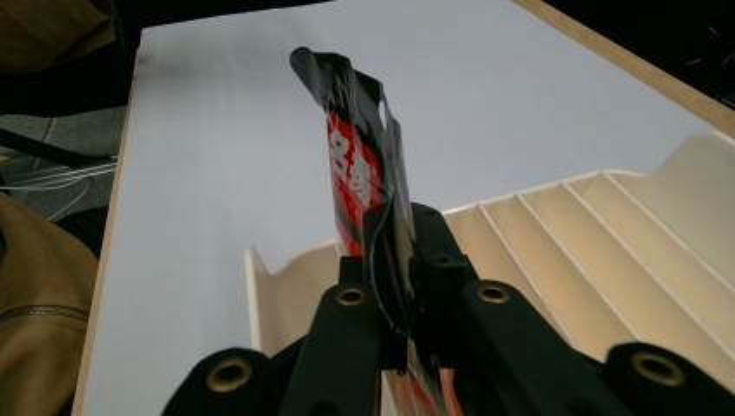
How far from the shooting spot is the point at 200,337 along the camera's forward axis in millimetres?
218

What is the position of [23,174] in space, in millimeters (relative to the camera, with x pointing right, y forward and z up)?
(-1166, 1270, 114)

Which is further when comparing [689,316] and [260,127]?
[260,127]

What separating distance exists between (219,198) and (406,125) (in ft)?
0.572

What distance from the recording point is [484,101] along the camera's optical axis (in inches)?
14.57

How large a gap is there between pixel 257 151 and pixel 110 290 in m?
0.152

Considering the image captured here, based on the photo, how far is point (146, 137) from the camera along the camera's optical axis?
1.135 feet

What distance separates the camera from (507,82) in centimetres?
39.3

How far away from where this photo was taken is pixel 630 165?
30.5 cm

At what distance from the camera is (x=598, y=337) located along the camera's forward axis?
6.44 inches

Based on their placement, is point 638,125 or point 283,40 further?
point 283,40

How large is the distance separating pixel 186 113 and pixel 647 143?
1.391ft

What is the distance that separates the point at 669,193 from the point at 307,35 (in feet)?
1.373

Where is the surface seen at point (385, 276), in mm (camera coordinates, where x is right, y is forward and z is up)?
(4, 79, -14)

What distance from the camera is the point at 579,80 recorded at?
1.287 ft

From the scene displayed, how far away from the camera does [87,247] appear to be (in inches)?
13.24

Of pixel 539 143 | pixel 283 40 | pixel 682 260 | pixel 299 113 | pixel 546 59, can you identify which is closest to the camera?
pixel 682 260

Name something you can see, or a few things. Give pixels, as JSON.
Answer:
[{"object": "packet", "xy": [359, 169]}]
